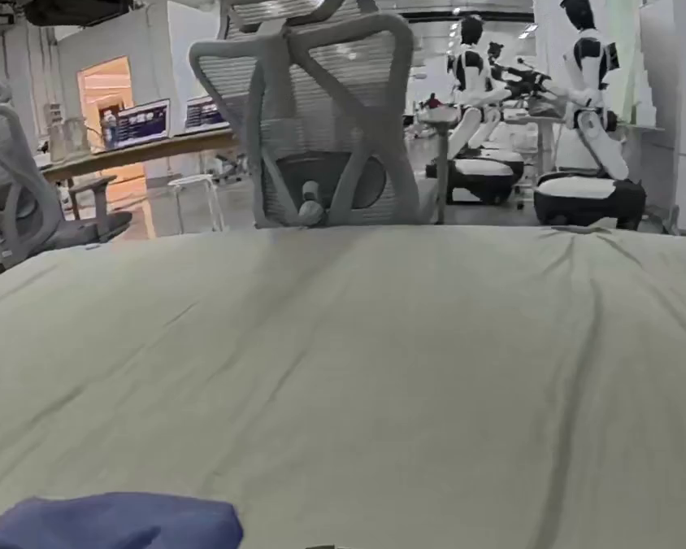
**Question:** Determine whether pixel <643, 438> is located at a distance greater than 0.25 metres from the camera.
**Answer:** yes

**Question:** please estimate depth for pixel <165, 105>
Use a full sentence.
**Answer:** From the lens, pixel <165, 105> is about 2.14 metres away.

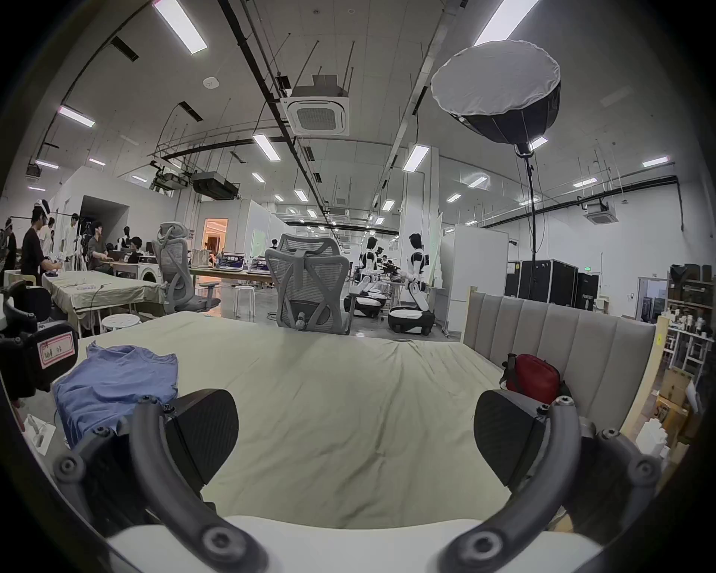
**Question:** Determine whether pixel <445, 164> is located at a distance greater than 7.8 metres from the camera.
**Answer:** no

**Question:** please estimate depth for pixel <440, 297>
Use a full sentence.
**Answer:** From the lens, pixel <440, 297> is about 3.65 metres away.

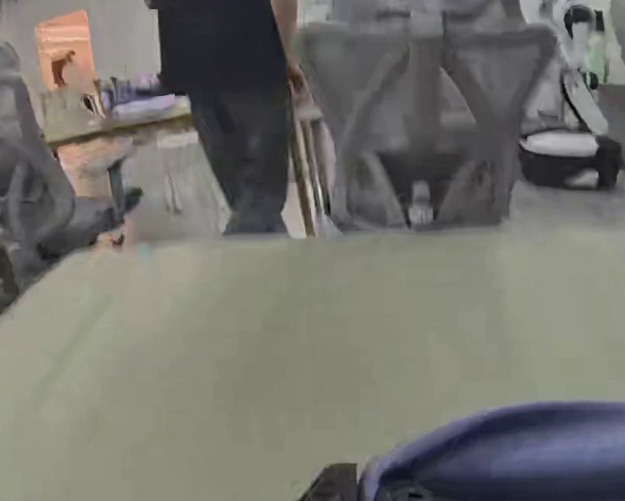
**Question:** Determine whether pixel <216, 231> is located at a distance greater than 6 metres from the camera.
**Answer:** no

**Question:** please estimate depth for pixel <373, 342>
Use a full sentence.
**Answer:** From the lens, pixel <373, 342> is about 0.63 metres away.

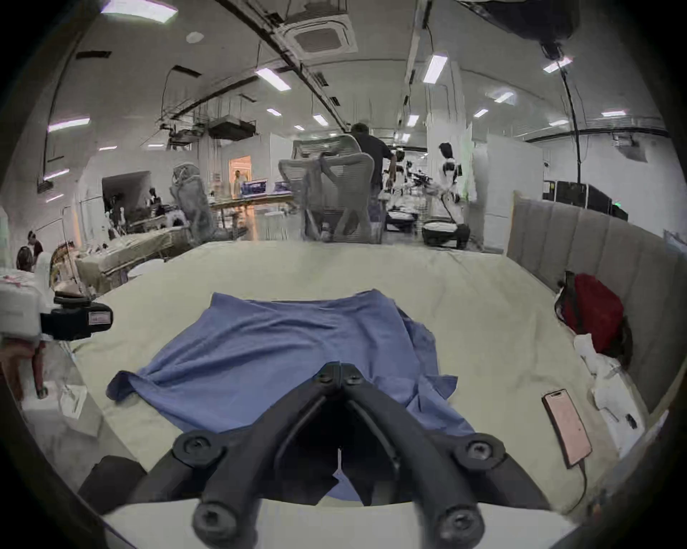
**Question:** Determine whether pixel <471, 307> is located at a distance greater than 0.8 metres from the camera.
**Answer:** no

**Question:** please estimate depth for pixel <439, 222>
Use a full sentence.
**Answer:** From the lens, pixel <439, 222> is about 2.76 metres away.

